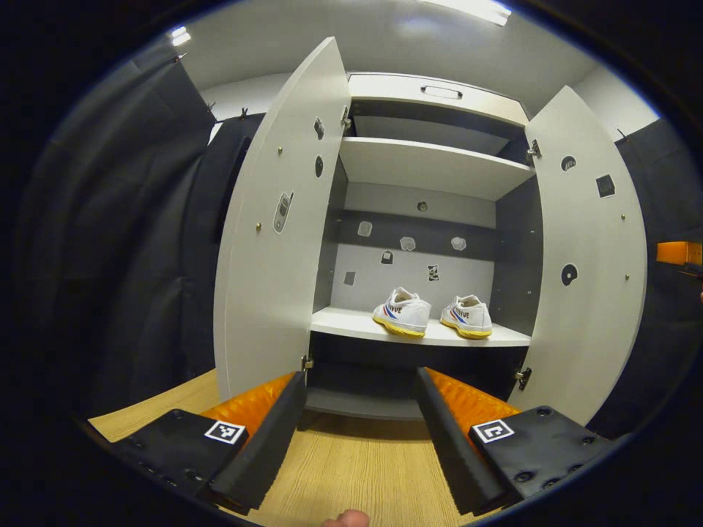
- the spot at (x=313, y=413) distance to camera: 54.9 centimeters.
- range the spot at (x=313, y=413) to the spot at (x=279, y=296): 51.3 centimeters.
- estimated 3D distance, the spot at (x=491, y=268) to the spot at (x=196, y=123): 152.7 centimeters.
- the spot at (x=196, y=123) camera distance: 79.8 centimeters.
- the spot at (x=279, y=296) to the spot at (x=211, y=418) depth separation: 22.6 centimeters.
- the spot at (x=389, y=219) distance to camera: 68.5 centimeters.
